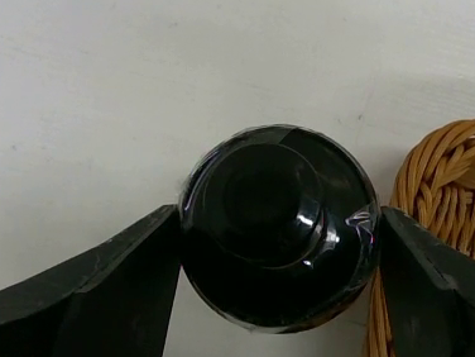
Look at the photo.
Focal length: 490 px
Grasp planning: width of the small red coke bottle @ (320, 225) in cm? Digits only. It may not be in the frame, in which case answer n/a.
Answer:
n/a
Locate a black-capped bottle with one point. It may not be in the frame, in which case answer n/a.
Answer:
(277, 272)
